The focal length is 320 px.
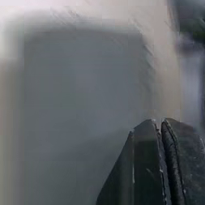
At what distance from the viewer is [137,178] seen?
0.067 metres

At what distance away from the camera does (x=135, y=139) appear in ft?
0.261

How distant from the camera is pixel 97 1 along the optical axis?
15.9 cm

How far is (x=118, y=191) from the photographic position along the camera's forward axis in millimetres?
66

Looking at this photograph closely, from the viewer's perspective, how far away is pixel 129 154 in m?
0.075

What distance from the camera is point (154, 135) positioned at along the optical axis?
0.263 ft

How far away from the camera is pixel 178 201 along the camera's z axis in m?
0.062
